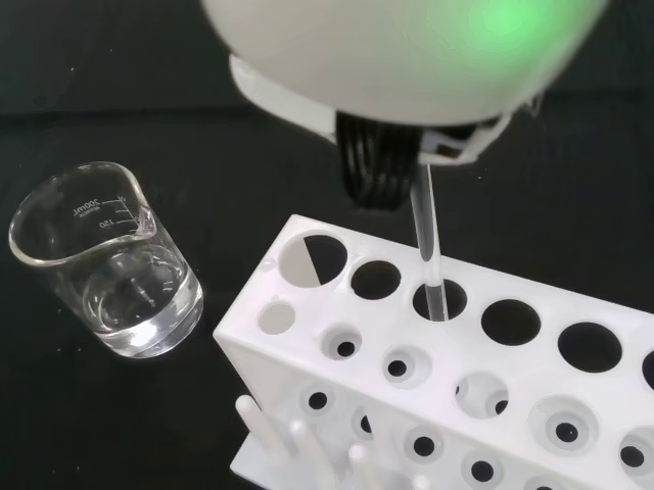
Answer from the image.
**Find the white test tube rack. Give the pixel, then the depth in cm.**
(512,373), 22.3 cm

